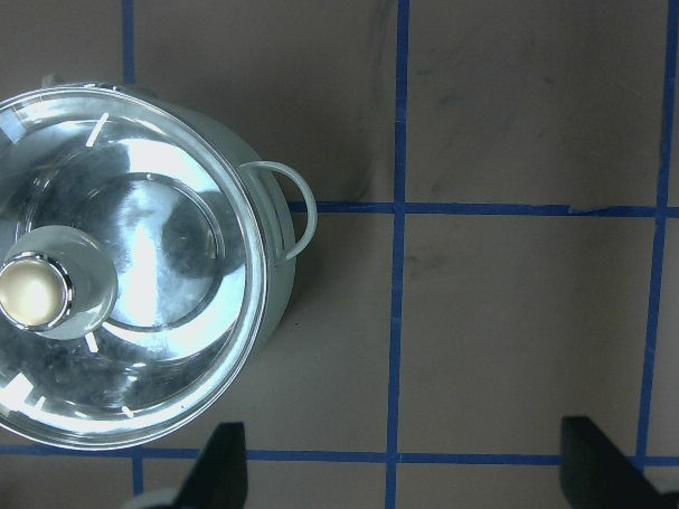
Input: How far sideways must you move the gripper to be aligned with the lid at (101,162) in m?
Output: 0.212 to the left
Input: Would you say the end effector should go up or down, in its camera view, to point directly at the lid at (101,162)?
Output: up
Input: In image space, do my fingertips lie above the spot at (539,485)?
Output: yes
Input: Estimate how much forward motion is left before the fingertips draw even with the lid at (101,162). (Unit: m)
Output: 0.248
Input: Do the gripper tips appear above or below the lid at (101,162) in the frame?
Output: below
